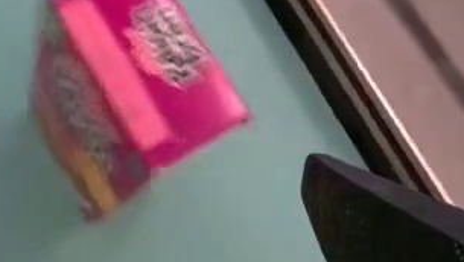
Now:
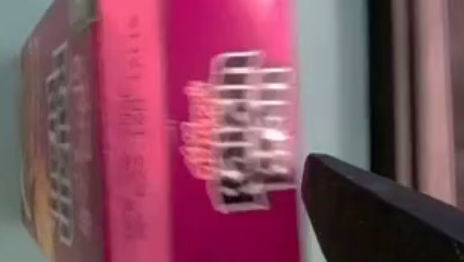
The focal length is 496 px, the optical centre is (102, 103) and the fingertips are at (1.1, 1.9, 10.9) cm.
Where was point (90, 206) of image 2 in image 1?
[109, 123]
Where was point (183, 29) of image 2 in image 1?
[110, 8]
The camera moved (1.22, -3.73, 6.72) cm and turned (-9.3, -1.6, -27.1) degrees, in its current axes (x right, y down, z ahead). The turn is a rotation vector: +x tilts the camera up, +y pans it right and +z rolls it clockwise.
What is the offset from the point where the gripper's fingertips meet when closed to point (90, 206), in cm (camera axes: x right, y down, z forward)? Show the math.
Match in image 1: (109, 123)
Lens distortion: small
Corrected for the turn = (109, 123) rotated by (9.3, 1.6, 27.1) degrees = (131, 49)
Disparity in y = 49 − 206 = -157 px
Pixels from centre = 49 − 103 = -54 px
Depth = (focal length × move down − pixels from centre × move ahead) / disparity = (496 × (-3.73) − (-54) × 6.72) / (-157) = (-1850.08 − (-362.88)) / (-157) = -1487.2 / (-157) = 9.5 cm
Right of the camera = (x − centre x) × depth / focal length = (90 − 102) × 9.5 / 496 = -0.2 cm
Down from the camera = (y − centre y) × depth / focal length = (206 − 103) × 9.5 / 496 = 2.0 cm
From the fingertips = (right, down, depth) − fingertips = (-0.2, 2.0, 9.5) − (1.1, 1.9, 10.9) = (-1.3, 0.1, -1.4) cm
Is that point where the fingertips would close? yes
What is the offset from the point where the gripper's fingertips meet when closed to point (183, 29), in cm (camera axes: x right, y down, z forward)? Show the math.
Match in image 1: (110, 8)
Lens distortion: small
Corrected for the turn = (110, 8) rotated by (9.3, 1.6, 27.1) degrees = (188, -58)
Disparity in y = -58 − 29 = -87 px
Pixels from centre = -58 − 103 = -161 px
Depth = (focal length × move down − pixels from centre × move ahead) / disparity = (496 × (-3.73) − (-161) × 6.72) / (-87) = (-1850.08 − (-1081.92)) / (-87) = -768.16 / (-87) = 8.8 cm
Right of the camera = (x − centre x) × depth / focal length = (183 − 102) × 8.8 / 496 = 1.4 cm
Down from the camera = (y − centre y) × depth / focal length = (29 − 103) × 8.8 / 496 = -1.3 cm
From the fingertips = (right, down, depth) − fingertips = (1.4, -1.3, 8.8) − (1.1, 1.9, 10.9) = (0.3, -3.2, -2.1) cm
Is that point where the fingertips would close? no
